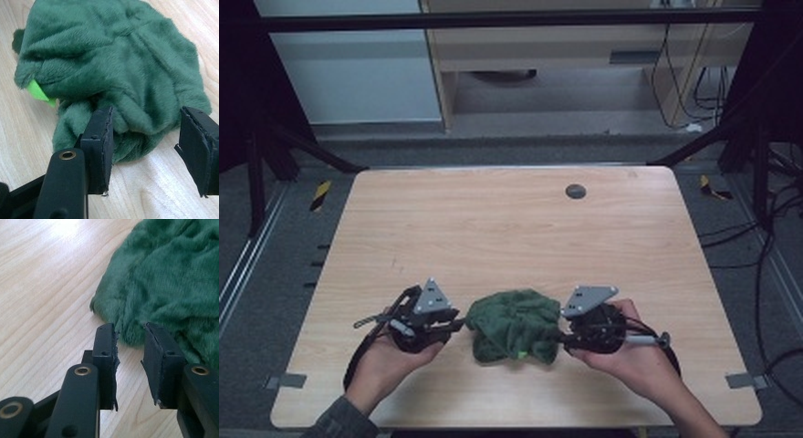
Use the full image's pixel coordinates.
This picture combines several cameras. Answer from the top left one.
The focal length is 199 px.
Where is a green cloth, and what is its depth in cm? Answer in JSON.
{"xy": [120, 68], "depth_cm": 12.3}
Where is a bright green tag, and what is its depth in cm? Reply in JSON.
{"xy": [37, 92], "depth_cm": 13.0}
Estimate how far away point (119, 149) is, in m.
0.132
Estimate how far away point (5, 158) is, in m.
0.148
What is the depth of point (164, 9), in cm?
23.3
